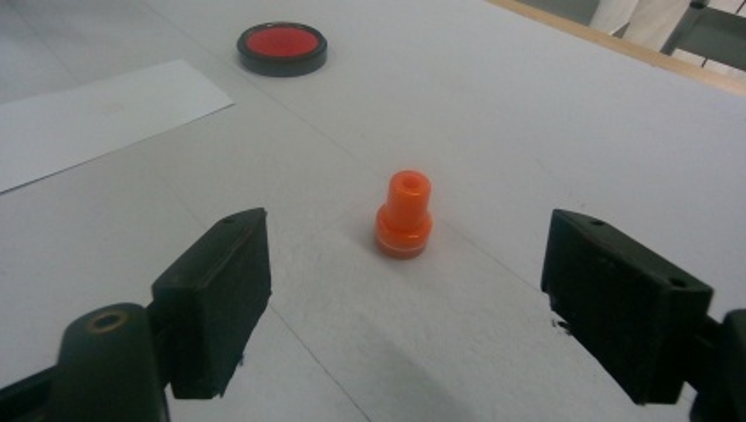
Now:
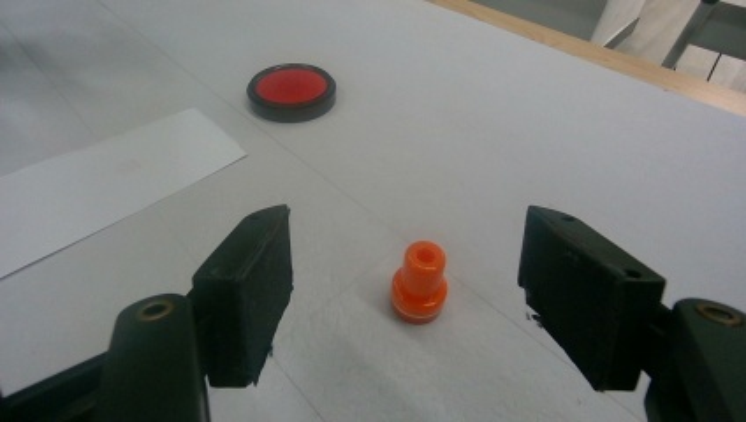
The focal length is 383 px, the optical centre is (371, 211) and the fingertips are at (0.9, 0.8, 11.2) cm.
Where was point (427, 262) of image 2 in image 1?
[412, 188]
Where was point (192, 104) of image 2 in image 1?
[180, 56]
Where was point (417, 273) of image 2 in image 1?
[402, 200]
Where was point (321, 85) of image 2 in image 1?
[312, 43]
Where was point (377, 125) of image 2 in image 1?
[368, 83]
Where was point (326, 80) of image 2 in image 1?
[318, 38]
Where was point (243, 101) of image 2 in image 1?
[232, 54]
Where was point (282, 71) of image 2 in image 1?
[273, 28]
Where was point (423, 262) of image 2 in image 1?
[408, 188]
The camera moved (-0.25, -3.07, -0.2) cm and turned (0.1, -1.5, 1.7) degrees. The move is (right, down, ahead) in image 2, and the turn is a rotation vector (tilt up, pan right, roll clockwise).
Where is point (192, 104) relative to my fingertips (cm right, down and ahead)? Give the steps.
Same point in image 1: (180, 56)
Lens distortion: small
Without the rotation = (180, 56) rotated by (-0.1, 1.5, -1.7) degrees = (188, 64)
Parallax in y = 64 - 104 = -40 px
Pixels from centre = 64 - 211 = -147 px
Depth = (focal length * move down - pixels from centre * move ahead) / parallax = (383 * (-3.07) - (-147) * (-0.2)) / (-40) = (-1175.81 - 29.4) / (-40) = -1205.21 / (-40) = 30.1 cm
Right of the camera = (x - centre x) * depth / focal length = (192 - 371) * 30.1 / 383 = -14.1 cm
Down from the camera = (y - centre y) * depth / focal length = (104 - 211) * 30.1 / 383 = -8.4 cm
From the fingertips = (right, down, depth) - fingertips = (-14.1, -8.4, 30.1) - (0.9, 0.8, 11.2) = (-15.0, -9.2, 18.9) cm
Between the fingers? no
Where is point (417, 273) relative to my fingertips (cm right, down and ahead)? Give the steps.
Same point in image 1: (402, 200)
Lens distortion: small
Without the rotation = (402, 200) rotated by (-0.1, 1.5, -1.7) degrees = (412, 200)
Parallax in y = 200 - 273 = -73 px
Pixels from centre = 200 - 211 = -11 px
Depth = (focal length * move down - pixels from centre * move ahead) / parallax = (383 * (-3.07) - (-11) * (-0.2)) / (-73) = (-1175.81 - 2.2) / (-73) = -1178.01 / (-73) = 16.1 cm
Right of the camera = (x - centre x) * depth / focal length = (417 - 371) * 16.1 / 383 = 1.9 cm
Down from the camera = (y - centre y) * depth / focal length = (273 - 211) * 16.1 / 383 = 2.6 cm
From the fingertips = (right, down, depth) - fingertips = (1.9, 2.6, 16.1) - (0.9, 0.8, 11.2) = (1.0, 1.8, 4.9) cm
Between the fingers? no
